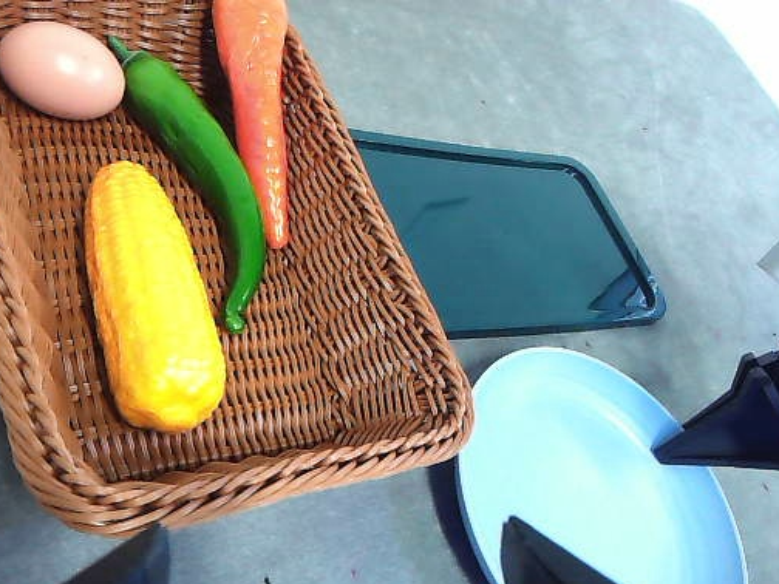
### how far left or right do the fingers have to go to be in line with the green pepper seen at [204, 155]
7.3cm to the left

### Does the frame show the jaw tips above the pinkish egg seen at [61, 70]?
no

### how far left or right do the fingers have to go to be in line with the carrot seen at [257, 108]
4.6cm to the left

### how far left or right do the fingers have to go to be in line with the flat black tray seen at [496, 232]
11.7cm to the right

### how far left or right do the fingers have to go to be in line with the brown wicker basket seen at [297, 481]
1.7cm to the left

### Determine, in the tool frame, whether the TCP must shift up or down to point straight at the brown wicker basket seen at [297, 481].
down

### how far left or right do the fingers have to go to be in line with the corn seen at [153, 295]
7.7cm to the left

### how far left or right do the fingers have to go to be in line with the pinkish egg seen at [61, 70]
14.1cm to the left

